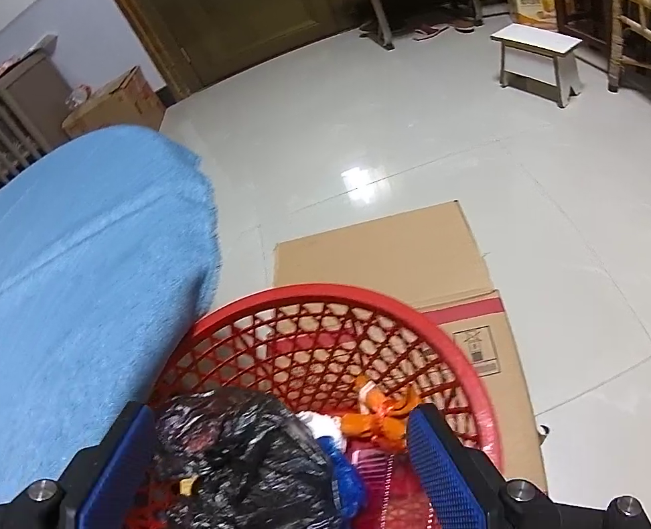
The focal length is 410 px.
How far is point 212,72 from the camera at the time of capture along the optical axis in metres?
2.373

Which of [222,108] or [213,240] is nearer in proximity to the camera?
[213,240]

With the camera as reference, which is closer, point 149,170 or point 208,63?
point 149,170

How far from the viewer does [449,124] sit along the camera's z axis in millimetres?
1344

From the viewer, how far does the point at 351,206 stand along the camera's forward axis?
4.015 ft

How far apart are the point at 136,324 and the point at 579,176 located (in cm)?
119.7

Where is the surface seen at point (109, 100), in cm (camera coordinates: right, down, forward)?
(-111.3, -90.3, 185.5)

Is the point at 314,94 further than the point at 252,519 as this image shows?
Yes

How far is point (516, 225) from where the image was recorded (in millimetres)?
985

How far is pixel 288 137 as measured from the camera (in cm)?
162.3

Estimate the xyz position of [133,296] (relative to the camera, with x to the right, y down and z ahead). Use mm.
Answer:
(-127, 20, 252)

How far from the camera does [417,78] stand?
1631mm

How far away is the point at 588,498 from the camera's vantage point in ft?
1.751

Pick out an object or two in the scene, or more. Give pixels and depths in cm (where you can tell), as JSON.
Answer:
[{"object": "red mesh basket", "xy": [404, 313]}, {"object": "crumpled black plastic bag", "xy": [244, 473], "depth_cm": 20.1}, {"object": "orange scrap", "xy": [381, 420], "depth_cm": 27.2}, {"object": "small white stool", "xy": [538, 61], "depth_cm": 119.1}]

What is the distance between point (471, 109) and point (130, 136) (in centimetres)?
125.0

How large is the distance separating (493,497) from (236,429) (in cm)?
17.4

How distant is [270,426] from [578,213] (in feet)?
3.393

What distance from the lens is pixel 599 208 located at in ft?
3.040
